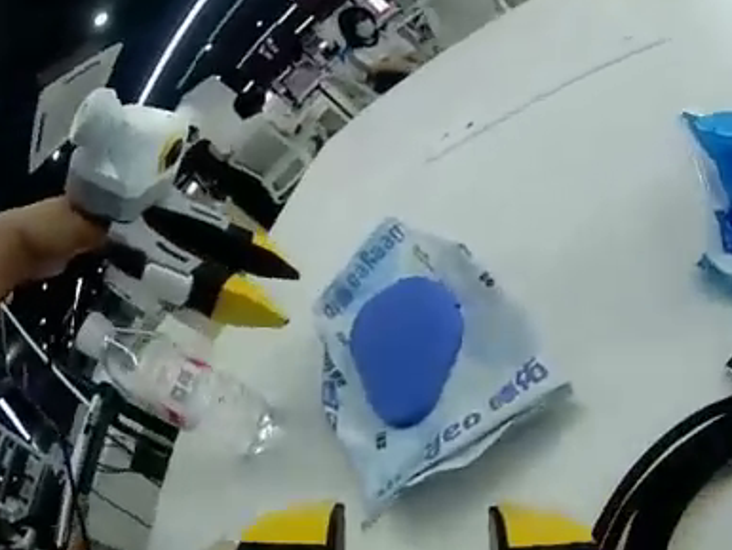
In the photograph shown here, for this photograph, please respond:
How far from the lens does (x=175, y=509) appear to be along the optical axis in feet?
1.085

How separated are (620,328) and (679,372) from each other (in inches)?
1.53

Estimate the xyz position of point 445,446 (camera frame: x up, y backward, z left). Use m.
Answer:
(-0.075, -0.162, -0.034)

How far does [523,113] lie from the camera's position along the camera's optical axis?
41.5cm

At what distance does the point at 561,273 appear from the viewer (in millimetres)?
210

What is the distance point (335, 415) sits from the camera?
0.797 feet

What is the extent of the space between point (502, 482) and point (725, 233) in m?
0.150

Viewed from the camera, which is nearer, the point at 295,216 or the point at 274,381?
the point at 274,381

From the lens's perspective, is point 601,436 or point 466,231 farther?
point 466,231

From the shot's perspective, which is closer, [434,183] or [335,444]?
[335,444]

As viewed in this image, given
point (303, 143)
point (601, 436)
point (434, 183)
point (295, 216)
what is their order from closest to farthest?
point (601, 436)
point (434, 183)
point (295, 216)
point (303, 143)

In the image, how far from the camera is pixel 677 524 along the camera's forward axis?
3.27 inches

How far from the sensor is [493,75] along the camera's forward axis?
62.7 cm

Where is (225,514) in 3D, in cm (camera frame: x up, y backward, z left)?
(-18.5, -26.7, 12.0)

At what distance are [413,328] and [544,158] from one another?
0.641 ft

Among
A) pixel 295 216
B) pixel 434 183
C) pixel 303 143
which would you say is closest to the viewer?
pixel 434 183

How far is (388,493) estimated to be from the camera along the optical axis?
16.5 cm

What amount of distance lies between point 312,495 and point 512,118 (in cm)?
43.0

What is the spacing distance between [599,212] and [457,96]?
1.708ft

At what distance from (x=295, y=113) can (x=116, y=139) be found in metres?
2.842

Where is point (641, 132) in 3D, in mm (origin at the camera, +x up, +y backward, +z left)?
(122, -248, -209)

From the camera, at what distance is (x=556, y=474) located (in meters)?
0.131

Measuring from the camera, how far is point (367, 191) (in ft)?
1.857
